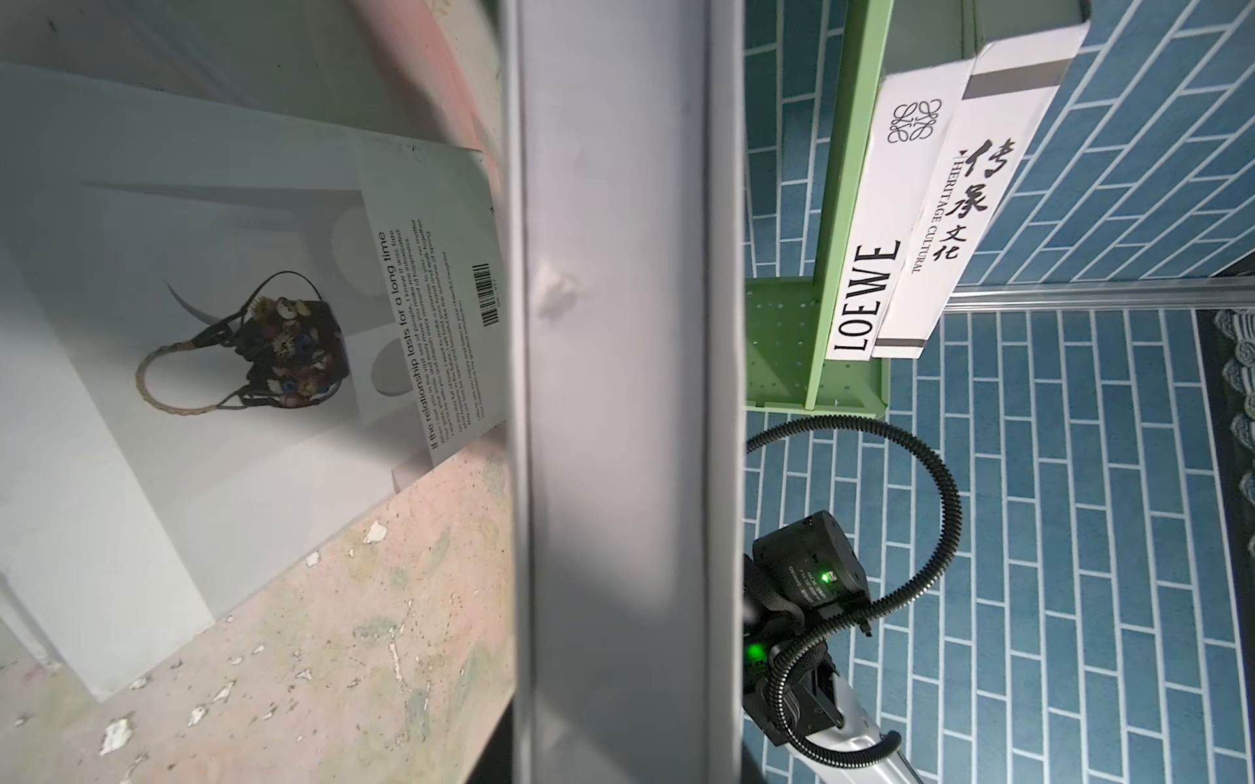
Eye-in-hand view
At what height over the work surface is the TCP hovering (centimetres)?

About 21.3 centimeters.

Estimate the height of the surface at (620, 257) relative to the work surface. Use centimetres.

About 22.0 centimeters.

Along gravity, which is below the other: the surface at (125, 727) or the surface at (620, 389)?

The surface at (125, 727).

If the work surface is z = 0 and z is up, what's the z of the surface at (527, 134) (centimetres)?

About 20.7 centimeters.

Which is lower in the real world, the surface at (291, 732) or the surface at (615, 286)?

The surface at (291, 732).

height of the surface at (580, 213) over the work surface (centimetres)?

About 21.5 centimeters.

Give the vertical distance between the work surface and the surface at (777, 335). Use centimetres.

About 22.3 centimeters.

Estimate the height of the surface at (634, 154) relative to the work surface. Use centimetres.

About 22.2 centimeters.

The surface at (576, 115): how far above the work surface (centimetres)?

About 21.4 centimeters.

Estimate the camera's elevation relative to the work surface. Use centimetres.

About 24.4 centimeters.

